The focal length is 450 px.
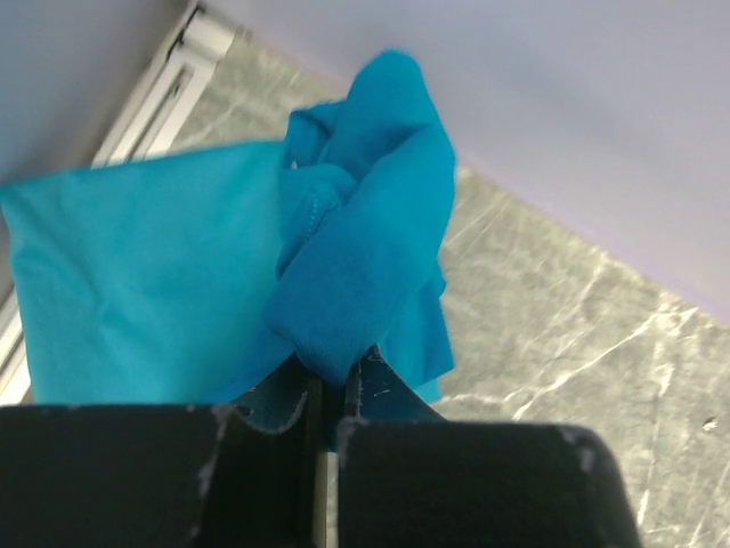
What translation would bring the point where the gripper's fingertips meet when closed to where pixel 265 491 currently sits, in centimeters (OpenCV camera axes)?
(-0.5, 0.7, -9.8)

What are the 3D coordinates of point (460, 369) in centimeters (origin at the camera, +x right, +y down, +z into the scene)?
(7.4, 7.1, 34.2)

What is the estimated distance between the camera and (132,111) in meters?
0.319

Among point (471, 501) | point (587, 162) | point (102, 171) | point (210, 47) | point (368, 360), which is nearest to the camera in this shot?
point (471, 501)

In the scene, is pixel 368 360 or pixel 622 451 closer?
pixel 368 360

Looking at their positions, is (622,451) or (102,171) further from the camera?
(622,451)

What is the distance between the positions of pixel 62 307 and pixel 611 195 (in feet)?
1.211

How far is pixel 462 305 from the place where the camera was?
34.5 centimetres

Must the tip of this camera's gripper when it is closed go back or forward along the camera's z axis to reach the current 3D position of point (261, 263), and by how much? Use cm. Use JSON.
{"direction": "forward", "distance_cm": 14.2}

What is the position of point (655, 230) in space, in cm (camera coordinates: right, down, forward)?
(21.9, -3.5, 33.2)

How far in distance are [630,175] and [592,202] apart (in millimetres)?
48

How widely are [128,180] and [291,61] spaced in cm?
14.6

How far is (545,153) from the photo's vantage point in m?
0.309

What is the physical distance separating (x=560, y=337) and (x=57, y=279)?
1.184 feet

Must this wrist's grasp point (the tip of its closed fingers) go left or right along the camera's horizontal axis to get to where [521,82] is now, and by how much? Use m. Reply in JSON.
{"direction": "right", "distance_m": 0.098}

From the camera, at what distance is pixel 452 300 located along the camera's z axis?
343mm

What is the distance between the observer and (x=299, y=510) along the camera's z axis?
0.065m

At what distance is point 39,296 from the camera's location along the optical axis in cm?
26.1

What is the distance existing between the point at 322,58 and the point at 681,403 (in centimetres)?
41.6

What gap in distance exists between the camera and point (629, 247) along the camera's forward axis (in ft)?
1.215

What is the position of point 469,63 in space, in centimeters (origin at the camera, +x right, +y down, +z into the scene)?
(6.3, -12.6, 26.3)

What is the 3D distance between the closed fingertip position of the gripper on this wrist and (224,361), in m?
0.157

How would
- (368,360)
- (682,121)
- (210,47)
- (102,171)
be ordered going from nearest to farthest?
(368,360) < (682,121) < (102,171) < (210,47)

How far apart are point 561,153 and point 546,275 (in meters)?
0.106

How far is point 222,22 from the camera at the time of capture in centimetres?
32.9

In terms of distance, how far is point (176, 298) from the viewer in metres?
0.277

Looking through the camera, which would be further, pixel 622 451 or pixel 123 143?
pixel 622 451
